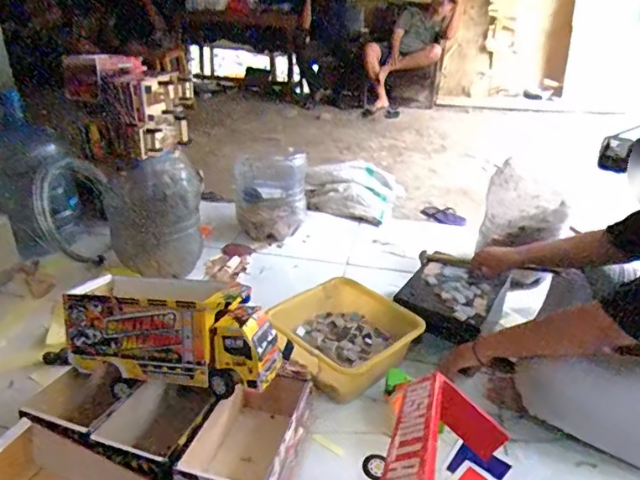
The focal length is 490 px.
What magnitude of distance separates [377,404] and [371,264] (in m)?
0.597

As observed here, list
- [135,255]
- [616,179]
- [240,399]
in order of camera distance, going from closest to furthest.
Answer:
[240,399]
[135,255]
[616,179]

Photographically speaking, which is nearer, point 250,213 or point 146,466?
point 146,466

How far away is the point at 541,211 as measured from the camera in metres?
1.321

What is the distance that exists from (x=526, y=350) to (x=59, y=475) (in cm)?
83.8

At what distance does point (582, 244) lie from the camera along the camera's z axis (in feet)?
3.665

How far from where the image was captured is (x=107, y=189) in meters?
1.563

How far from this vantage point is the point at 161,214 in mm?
1297

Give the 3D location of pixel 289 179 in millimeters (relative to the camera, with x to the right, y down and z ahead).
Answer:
(-97, -194, 1549)

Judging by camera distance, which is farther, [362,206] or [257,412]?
[362,206]

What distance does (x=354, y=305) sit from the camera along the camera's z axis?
1.171 meters

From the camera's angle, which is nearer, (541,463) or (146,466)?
(146,466)

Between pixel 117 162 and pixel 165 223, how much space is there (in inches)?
14.23

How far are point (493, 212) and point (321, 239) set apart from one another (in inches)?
21.25

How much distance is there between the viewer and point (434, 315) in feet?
3.580

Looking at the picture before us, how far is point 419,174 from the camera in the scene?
2.514 meters

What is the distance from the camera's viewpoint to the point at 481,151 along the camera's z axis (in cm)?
272.1

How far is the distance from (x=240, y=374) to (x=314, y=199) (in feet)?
3.851

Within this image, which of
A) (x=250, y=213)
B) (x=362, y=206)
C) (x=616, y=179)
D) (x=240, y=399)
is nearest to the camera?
(x=240, y=399)

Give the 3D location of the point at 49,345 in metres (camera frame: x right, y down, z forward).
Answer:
(-0.644, 0.250, 1.136)

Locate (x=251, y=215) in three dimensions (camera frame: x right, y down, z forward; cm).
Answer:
(-22.8, -8.2, 160.1)

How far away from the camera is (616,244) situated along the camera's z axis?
1074 millimetres

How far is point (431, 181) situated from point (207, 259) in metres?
1.333
